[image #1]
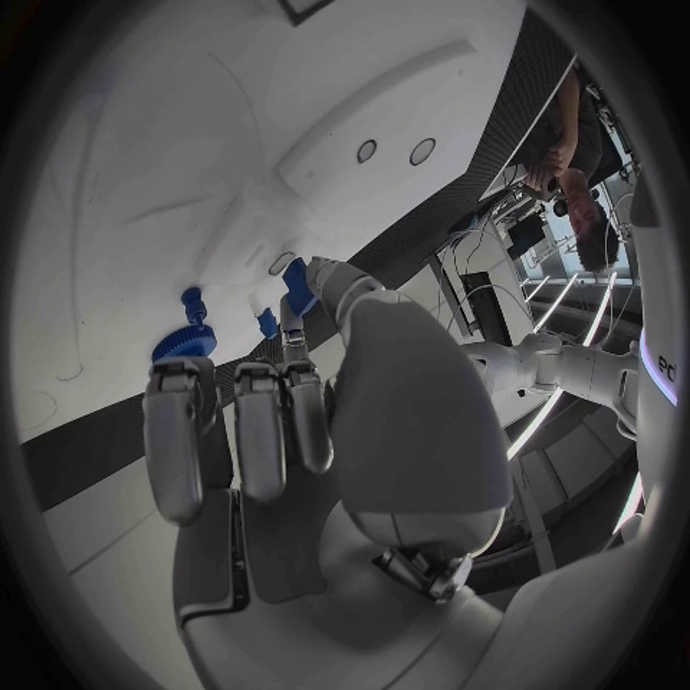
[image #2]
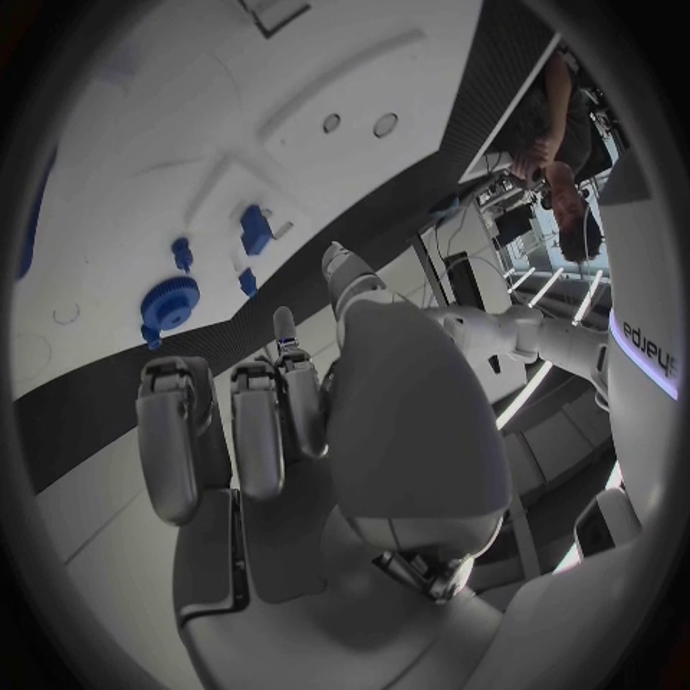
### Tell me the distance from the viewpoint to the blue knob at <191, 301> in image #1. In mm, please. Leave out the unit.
104

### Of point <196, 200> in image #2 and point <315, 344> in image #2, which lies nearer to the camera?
point <196, 200> in image #2

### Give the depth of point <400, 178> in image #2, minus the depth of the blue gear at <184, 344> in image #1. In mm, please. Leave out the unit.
108

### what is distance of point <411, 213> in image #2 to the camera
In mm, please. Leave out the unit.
432

